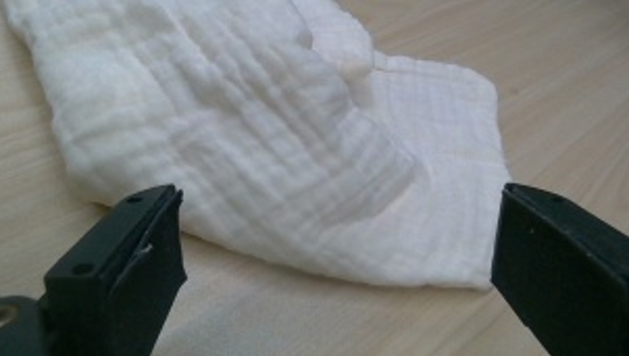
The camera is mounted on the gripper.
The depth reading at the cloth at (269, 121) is 14.6 centimeters.
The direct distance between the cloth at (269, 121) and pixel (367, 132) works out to 3.7 centimeters.
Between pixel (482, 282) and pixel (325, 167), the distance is 7.2 centimeters.
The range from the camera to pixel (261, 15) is 15.7 centimeters.
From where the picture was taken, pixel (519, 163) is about 22.2 centimeters away.
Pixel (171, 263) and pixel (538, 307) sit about 6.7 centimeters from each other.
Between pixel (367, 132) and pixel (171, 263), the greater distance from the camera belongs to pixel (367, 132).
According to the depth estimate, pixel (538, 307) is 8.2 centimeters from the camera.
